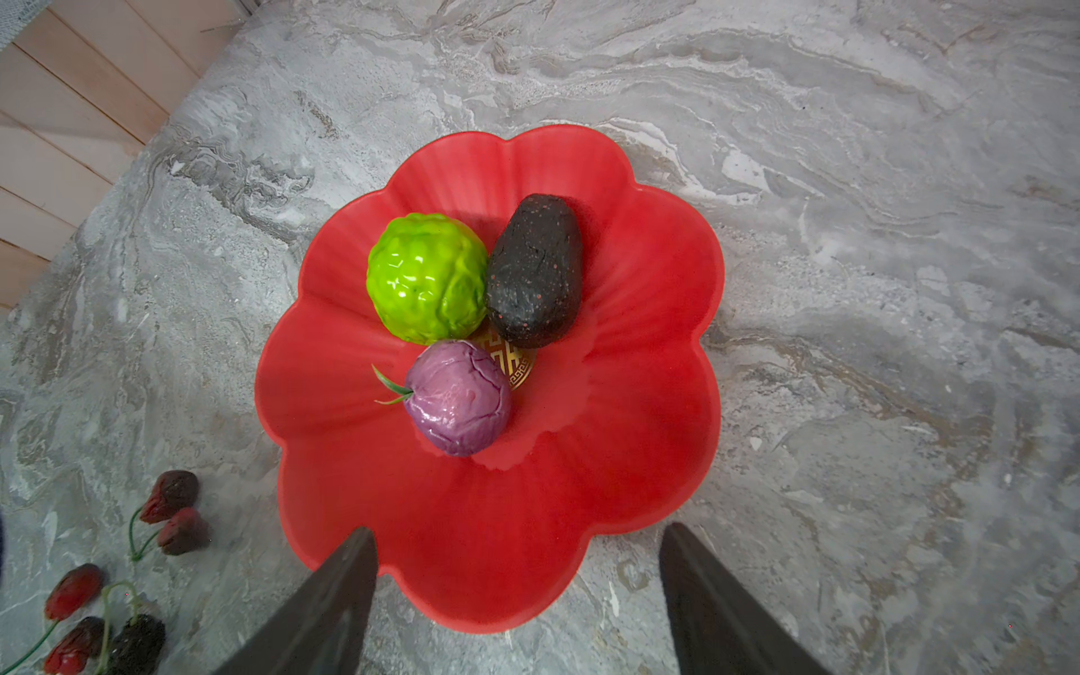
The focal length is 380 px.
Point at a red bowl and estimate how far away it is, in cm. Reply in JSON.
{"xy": [485, 526], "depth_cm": 18.4}
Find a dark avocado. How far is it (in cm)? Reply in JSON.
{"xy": [534, 263], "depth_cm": 19.2}
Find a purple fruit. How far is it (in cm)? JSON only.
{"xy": [455, 392], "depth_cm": 18.1}
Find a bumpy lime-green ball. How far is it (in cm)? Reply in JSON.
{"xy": [429, 256], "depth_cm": 19.6}
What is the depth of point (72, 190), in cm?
48.9
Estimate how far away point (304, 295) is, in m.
0.24
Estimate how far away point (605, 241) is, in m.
0.23
